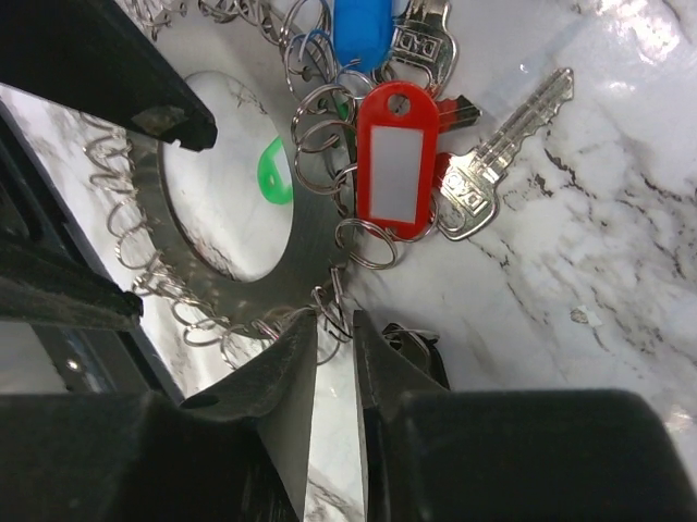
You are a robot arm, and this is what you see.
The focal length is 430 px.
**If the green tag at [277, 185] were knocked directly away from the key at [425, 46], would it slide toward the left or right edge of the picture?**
left

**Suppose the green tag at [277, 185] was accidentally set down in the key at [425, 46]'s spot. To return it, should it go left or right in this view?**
left

